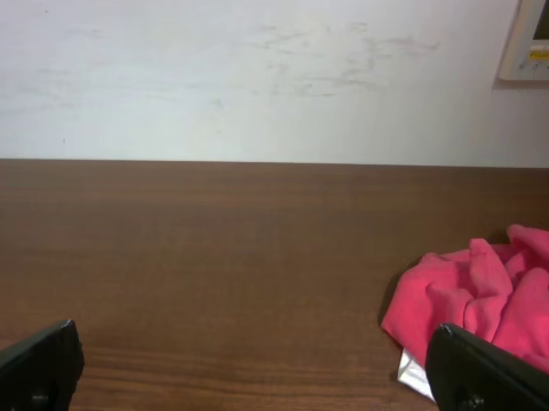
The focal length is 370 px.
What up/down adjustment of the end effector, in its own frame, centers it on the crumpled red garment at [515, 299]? 117 mm down
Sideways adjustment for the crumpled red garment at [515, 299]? 204 mm right
